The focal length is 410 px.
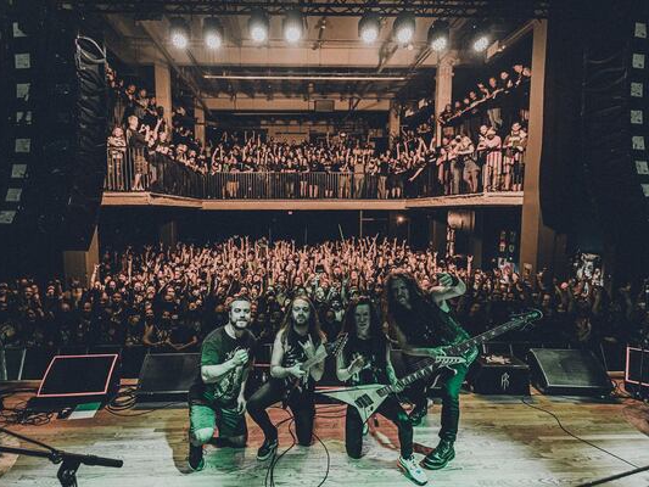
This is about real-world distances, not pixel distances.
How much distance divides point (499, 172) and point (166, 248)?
10.5 m

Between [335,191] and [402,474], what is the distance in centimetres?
1096

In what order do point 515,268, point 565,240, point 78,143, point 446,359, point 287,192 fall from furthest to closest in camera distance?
point 287,192 → point 515,268 → point 565,240 → point 78,143 → point 446,359

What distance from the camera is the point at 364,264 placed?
9.51m

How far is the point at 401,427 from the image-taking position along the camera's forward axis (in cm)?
343

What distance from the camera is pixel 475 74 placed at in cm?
1352

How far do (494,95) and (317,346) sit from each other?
9.80m

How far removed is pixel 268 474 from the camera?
3.44 m

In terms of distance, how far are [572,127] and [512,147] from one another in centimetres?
204

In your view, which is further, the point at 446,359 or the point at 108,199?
the point at 108,199

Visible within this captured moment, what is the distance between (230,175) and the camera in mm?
13602

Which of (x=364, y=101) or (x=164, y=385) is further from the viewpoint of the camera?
(x=364, y=101)

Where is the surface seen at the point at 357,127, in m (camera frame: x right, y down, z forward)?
(1.47, -5.22, 18.29)

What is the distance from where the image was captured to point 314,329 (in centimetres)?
370

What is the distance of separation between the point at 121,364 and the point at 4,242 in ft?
14.5

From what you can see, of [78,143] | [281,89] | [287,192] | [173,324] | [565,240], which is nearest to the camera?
[78,143]

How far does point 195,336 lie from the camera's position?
5.24m

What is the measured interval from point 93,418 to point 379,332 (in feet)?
10.5

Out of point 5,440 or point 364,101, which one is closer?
point 5,440

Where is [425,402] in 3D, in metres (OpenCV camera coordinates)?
(1.04, 1.63, 4.21)

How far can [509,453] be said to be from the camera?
3.79 metres

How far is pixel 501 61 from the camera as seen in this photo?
12099 millimetres

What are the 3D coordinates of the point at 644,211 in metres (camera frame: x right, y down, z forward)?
(3.61, -0.36, 4.69)
